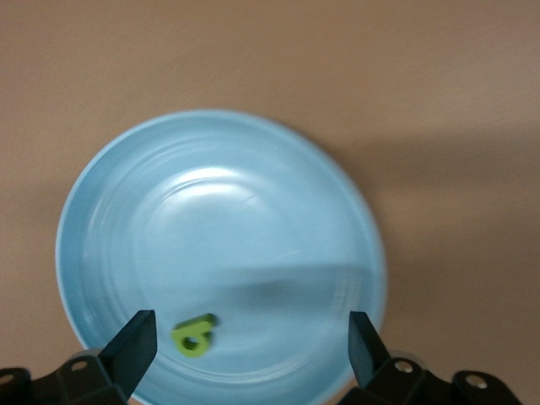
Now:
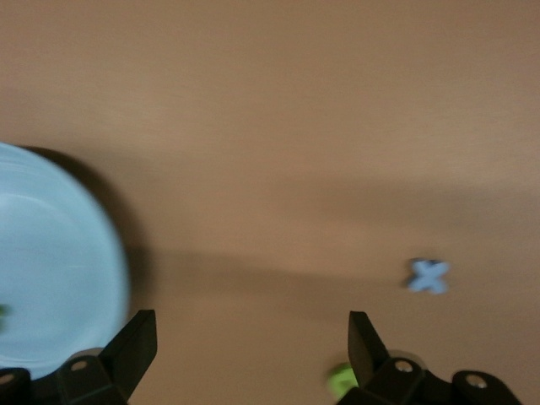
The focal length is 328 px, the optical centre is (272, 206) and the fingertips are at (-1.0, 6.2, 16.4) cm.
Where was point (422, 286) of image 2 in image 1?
out of view
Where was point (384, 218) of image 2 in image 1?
out of view
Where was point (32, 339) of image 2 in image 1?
[246, 349]
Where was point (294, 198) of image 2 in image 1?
out of view
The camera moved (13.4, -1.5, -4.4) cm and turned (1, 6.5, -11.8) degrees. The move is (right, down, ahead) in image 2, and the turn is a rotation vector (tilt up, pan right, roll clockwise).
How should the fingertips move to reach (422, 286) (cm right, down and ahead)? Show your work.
In image 1: out of view, so can't triangulate
Estimated depth ≈ 24.2 cm
Right of the camera = (x − centre x) × depth / focal length = (422 − 272) × 24.2 / 328 = 11.1 cm
Down from the camera = (y − centre y) × depth / focal length = (286 − 206) × 24.2 / 328 = 5.9 cm
From the fingertips = (right, down, depth) − fingertips = (11.1, 5.9, 24.2) − (-1.0, 6.2, 16.4) = (12.1, -0.3, 7.8) cm
If I closed now, would that point be between the fingertips? no
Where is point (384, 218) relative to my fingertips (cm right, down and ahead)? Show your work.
In image 1: out of view, so can't triangulate
Estimated depth ≈ 24.3 cm
Right of the camera = (x − centre x) × depth / focal length = (384 − 272) × 24.3 / 328 = 8.3 cm
Down from the camera = (y − centre y) × depth / focal length = (218 − 206) × 24.3 / 328 = 0.9 cm
From the fingertips = (right, down, depth) − fingertips = (8.3, 0.9, 24.3) − (-1.0, 6.2, 16.4) = (9.3, -5.3, 7.9) cm
If I closed now, would that point be between the fingertips? no
